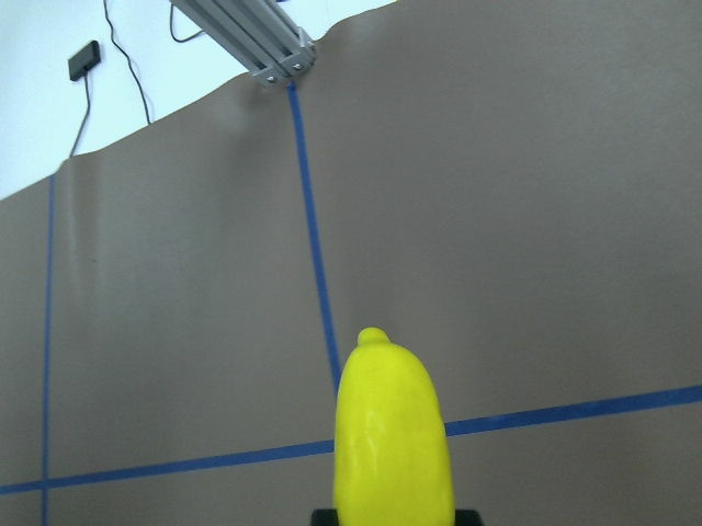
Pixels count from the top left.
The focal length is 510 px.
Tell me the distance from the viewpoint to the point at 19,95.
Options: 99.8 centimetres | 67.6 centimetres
99.8 centimetres
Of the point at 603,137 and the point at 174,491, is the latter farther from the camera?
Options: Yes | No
Yes
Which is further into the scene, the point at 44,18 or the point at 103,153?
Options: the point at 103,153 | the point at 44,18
the point at 44,18
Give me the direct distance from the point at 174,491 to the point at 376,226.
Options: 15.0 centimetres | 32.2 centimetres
32.2 centimetres
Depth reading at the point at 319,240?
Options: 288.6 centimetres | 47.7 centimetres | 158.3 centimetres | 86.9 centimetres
47.7 centimetres
